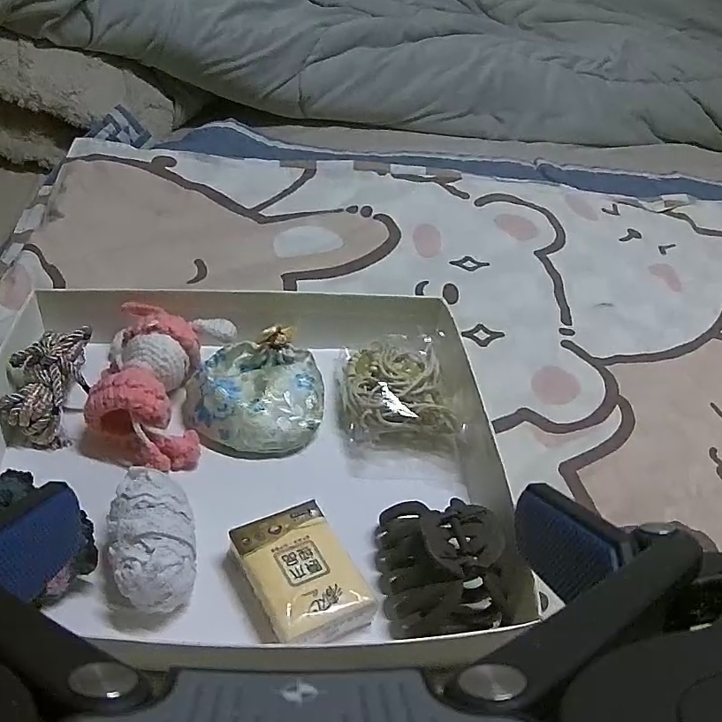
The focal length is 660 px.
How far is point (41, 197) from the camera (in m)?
0.65
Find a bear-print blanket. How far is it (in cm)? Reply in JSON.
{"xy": [609, 309], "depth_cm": 55.9}
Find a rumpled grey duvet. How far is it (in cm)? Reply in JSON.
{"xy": [476, 44], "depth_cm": 85.9}
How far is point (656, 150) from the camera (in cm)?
86.0
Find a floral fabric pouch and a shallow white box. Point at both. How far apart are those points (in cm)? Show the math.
Floral fabric pouch: at (264, 406), depth ≈ 41.9 cm
Shallow white box: at (463, 362), depth ≈ 43.8 cm
Difference in the image plane ≈ 13.6 cm
Depth difference = 43.8 - 41.9 = 1.9 cm
Distance = √(difference in the image plane² + depth difference²) = √(13.6² + 1.9²) = 13.7 cm
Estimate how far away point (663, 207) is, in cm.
70.2
